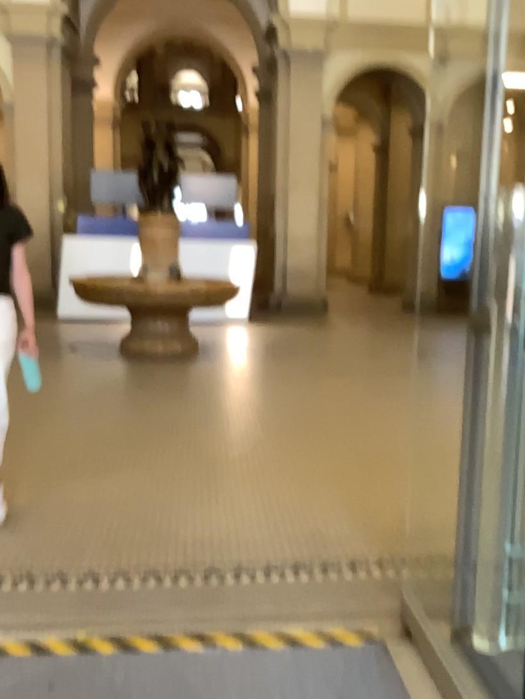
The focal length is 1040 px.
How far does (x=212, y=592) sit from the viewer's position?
161 inches

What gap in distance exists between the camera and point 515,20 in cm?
342

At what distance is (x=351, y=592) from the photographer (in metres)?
4.09

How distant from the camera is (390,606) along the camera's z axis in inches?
155

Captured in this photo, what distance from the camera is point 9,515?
4.94 metres

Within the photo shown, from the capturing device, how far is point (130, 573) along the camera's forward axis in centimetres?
431

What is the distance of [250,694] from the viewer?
10.4ft

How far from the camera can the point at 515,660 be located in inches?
117

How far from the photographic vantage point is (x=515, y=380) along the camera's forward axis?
2529 millimetres
